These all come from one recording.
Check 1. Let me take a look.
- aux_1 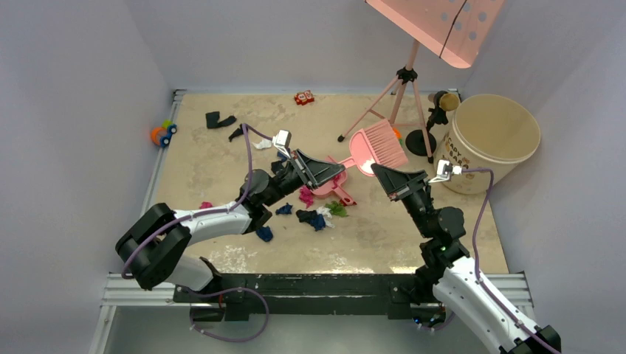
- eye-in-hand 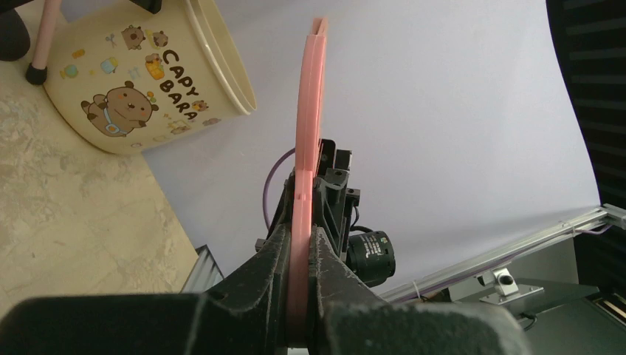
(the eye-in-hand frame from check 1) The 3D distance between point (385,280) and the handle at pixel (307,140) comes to 0.285 meters.
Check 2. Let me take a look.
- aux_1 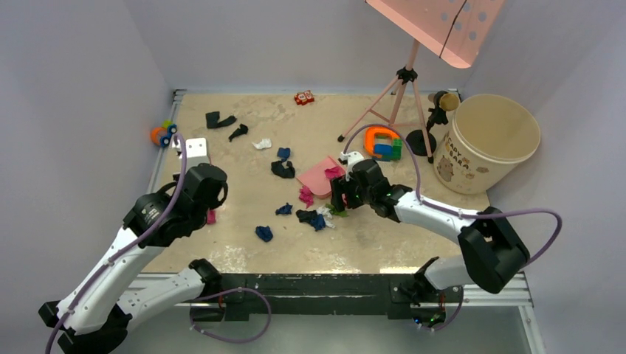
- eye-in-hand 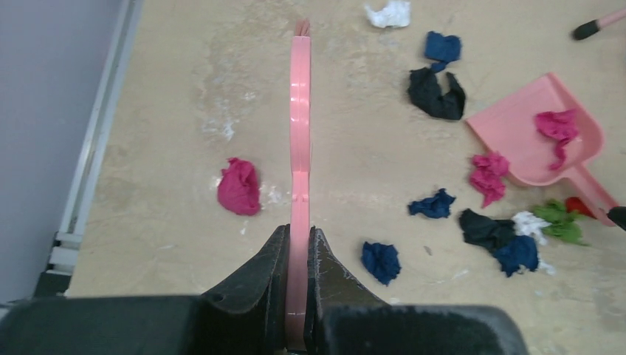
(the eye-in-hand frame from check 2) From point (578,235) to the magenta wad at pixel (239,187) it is 0.433 meters.
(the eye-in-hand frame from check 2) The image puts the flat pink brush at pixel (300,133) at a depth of 0.128 meters.
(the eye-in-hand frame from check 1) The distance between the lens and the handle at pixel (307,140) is 0.140 meters.
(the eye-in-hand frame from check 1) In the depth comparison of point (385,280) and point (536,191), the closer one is point (385,280).
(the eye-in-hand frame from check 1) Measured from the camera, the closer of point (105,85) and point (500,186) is point (105,85).
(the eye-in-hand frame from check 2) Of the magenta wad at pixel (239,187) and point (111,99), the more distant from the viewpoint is point (111,99).
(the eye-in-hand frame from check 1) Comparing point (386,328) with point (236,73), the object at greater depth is point (236,73).
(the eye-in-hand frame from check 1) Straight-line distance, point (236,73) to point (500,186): 0.651 meters.
